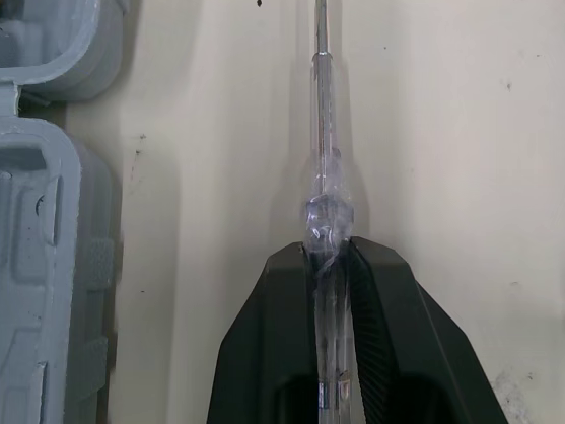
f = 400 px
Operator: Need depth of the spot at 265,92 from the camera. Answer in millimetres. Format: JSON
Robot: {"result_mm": 109}
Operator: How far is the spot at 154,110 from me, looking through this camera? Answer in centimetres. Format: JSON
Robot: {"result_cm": 11.1}
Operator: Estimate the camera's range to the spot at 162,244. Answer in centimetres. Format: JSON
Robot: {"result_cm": 10.6}
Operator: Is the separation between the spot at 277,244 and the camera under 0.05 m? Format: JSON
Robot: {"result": false}
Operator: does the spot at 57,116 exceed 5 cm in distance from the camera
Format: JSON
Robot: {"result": true}
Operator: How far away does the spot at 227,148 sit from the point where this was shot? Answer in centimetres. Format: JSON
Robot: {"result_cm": 10.8}
